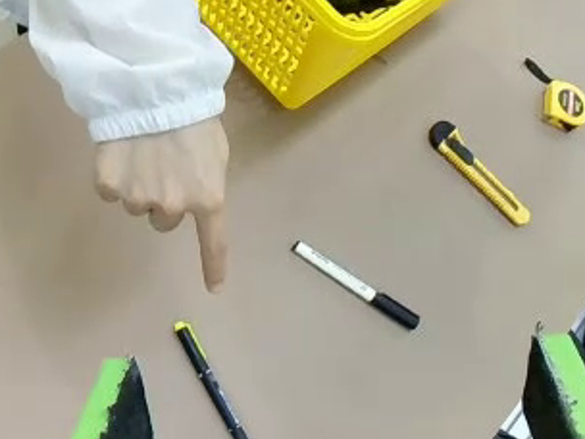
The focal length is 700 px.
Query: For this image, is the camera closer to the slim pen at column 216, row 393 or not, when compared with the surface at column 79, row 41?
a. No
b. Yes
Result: a
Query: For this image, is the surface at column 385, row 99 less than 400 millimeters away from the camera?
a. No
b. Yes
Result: a
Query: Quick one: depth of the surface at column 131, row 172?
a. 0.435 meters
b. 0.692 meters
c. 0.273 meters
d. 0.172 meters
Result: a
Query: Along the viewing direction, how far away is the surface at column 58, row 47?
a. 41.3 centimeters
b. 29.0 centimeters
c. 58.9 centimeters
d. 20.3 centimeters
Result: a
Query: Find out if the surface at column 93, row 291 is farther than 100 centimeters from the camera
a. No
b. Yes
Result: a
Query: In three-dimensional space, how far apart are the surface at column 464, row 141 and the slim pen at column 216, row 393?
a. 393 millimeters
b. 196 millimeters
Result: a
